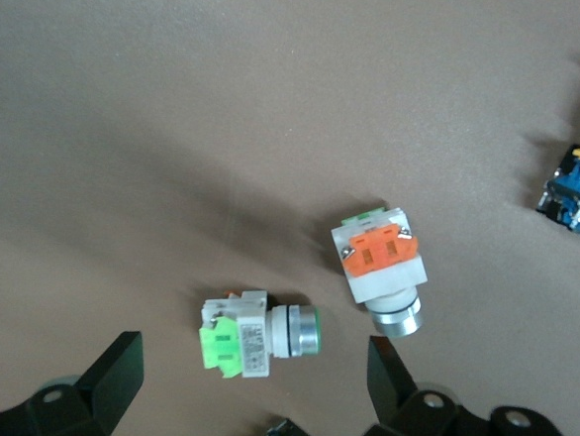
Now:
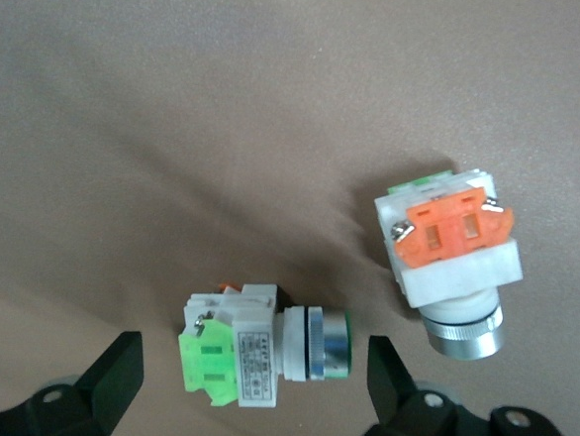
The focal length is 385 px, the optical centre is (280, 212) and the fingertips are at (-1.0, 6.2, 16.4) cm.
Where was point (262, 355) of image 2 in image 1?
[258, 340]
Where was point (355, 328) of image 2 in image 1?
[323, 319]
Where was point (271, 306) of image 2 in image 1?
[263, 306]
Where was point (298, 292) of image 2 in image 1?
[280, 294]
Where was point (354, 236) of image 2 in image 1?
[319, 254]
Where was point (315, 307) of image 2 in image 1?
[294, 305]
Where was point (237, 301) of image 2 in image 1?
[238, 303]
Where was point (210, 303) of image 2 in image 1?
[220, 306]
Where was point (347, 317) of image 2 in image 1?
[316, 311]
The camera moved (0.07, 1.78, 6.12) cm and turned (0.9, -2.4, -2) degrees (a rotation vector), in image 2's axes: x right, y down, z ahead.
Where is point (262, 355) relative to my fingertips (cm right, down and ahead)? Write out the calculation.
Same point in image 1: (258, 340)
Lens distortion: small
With the camera's turn undone = (258, 340) rotated by (-0.9, 2.4, 2) degrees = (270, 346)
Parallax in y = 346 - 355 = -9 px, too small to triangulate
Estimated depth ≈ 13.6 cm
Right of the camera = (x - centre x) × depth / focal length = (262 - 280) × 13.6 / 385 = -0.6 cm
Down from the camera = (y - centre y) × depth / focal length = (355 - 212) × 13.6 / 385 = 5.1 cm
From the fingertips = (right, down, depth) - fingertips = (-0.6, 5.1, 13.6) - (-1.0, 6.2, 16.4) = (0.4, -1.1, -2.8) cm
Is that point where the fingertips would close? maybe
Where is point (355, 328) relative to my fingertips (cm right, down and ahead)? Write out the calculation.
Same point in image 1: (323, 319)
Lens distortion: small
With the camera's turn undone = (323, 319) rotated by (-0.9, 2.4, 2) degrees = (336, 328)
Parallax in x = 336 - 355 = -19 px
Pixels from centre = 336 - 280 = 56 px
Depth = (focal length × move right - pixels from centre × move ahead) / parallax = (385 × 0.07 - 56 × 6.12) / (-19) = (26.95 - 342.72) / (-19) = -315.77 / (-19) = 16.6 cm
Right of the camera = (x - centre x) × depth / focal length = (355 - 280) × 16.6 / 385 = 3.2 cm
Down from the camera = (y - centre y) × depth / focal length = (328 - 212) × 16.6 / 385 = 5.0 cm
From the fingertips = (right, down, depth) - fingertips = (3.2, 5.0, 16.6) - (-1.0, 6.2, 16.4) = (4.2, -1.2, 0.2) cm
Is that point where the fingertips would close? maybe
